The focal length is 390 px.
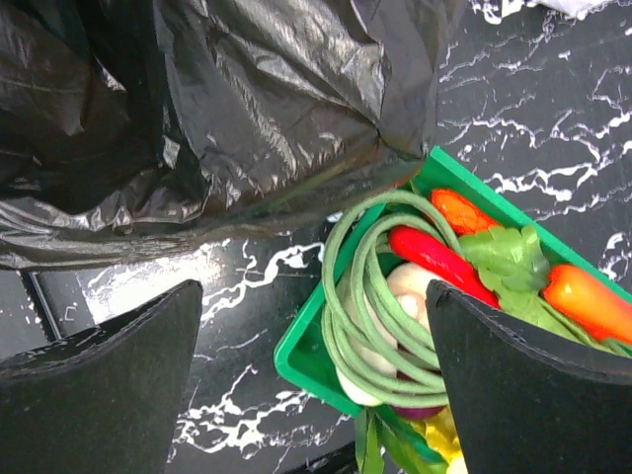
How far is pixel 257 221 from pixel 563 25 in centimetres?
48.8

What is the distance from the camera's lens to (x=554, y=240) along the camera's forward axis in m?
0.374

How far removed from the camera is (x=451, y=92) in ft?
1.373

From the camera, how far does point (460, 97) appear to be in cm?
42.0

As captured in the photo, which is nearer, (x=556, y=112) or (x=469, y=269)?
(x=469, y=269)

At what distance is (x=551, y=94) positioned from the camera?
439mm

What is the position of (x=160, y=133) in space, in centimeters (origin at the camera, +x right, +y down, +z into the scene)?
(-5.1, -3.4, 12.4)

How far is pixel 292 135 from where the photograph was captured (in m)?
0.122

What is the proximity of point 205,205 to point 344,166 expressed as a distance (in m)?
0.046

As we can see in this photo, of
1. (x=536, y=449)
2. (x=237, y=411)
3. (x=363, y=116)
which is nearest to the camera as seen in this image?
(x=536, y=449)

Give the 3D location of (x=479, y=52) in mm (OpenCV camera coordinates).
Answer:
(176, -208, 423)

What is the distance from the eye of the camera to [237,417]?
0.390 m

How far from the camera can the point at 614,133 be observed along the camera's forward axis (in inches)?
17.91

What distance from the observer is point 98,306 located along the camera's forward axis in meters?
0.365

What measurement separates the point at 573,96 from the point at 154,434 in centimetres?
52.8

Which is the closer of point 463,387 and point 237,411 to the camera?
point 463,387

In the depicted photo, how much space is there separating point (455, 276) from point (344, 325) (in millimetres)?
114

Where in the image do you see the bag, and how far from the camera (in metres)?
[197, 118], 0.114 metres
